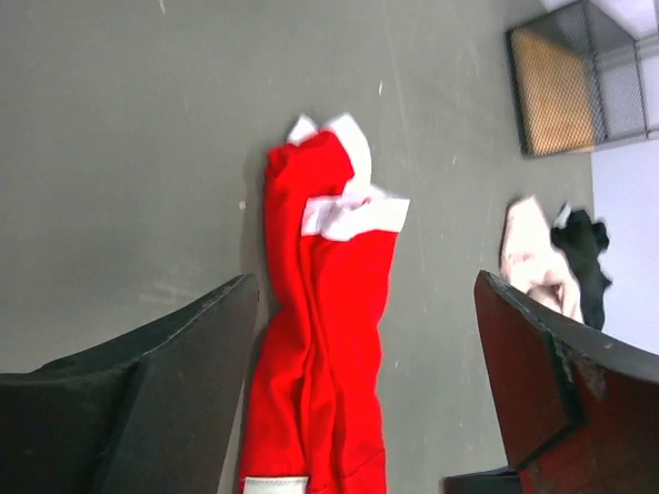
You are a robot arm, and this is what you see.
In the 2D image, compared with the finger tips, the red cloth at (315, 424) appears lower.
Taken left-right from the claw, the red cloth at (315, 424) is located 2.5 cm left.
